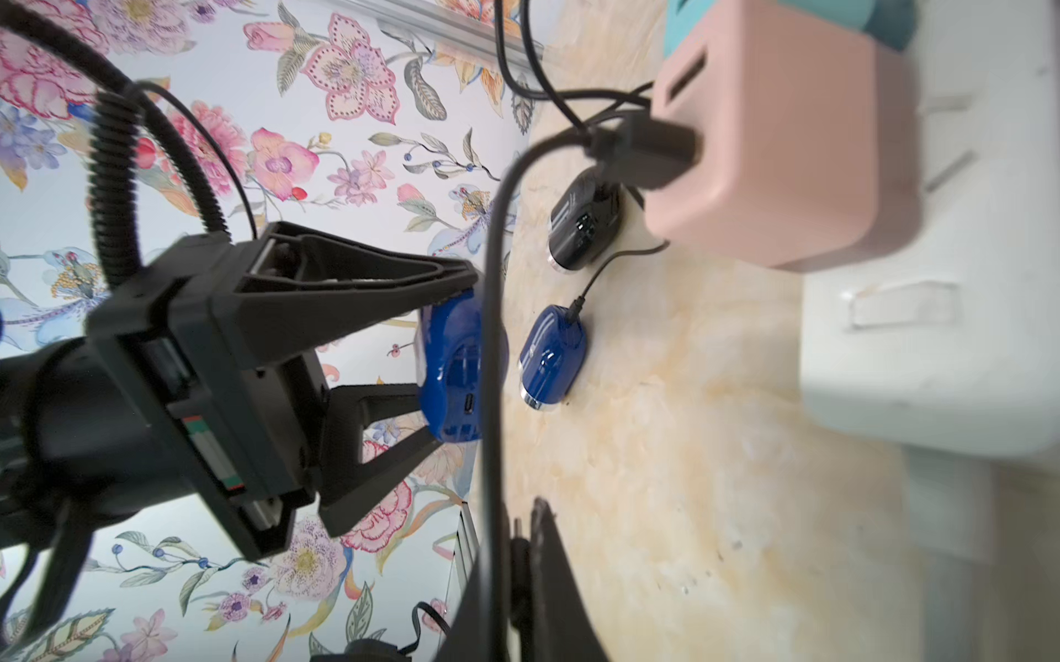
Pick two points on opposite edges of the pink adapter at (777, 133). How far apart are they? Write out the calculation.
Real size ≈ 3.6 cm
Edge pixels: (692, 128), (879, 141)
Size in the image = √((879 - 692)² + (141 - 128)²) = 187 px
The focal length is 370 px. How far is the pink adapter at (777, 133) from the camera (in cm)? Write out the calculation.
Depth = focal length · real size / size in the image = 370 · 3.6 / 187 = 7.1 cm
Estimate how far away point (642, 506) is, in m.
0.174
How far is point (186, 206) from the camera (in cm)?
54.5
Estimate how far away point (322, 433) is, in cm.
15.4
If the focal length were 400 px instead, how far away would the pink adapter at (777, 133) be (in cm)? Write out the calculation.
Depth = focal length · real size / size in the image = 400 · 3.6 / 187 = 7.7 cm
